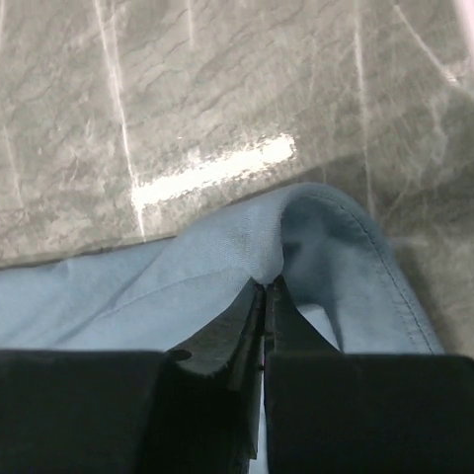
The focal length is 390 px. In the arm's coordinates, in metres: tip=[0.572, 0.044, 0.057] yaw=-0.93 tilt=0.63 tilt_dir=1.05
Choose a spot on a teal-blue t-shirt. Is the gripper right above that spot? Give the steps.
Teal-blue t-shirt: at (234, 256)
Where the gripper would land: (286, 259)
Error right in the picture ≈ -0.020 m
Error up in the picture ≈ 0.004 m
Picture right, in the arm's axes = (cos(yaw), sin(yaw)) = (cos(-0.93), sin(-0.93)) = (0.598, -0.802)
Picture up, in the arm's axes = (-sin(yaw), cos(yaw)) = (0.802, 0.598)
Move = error right × picture right + error up × picture up = -0.020 × (0.598, -0.802) + 0.004 × (0.802, 0.598) = (-0.009, 0.018) m
New position = tip + move = (0.572, 0.044) + (-0.009, 0.018) = (0.563, 0.062) m
Length of the move = √((-0.009)² + 0.018²) = 0.02012 m
Lined up (within 0.02 m)? 0.02012 ≥ 0.02, so no
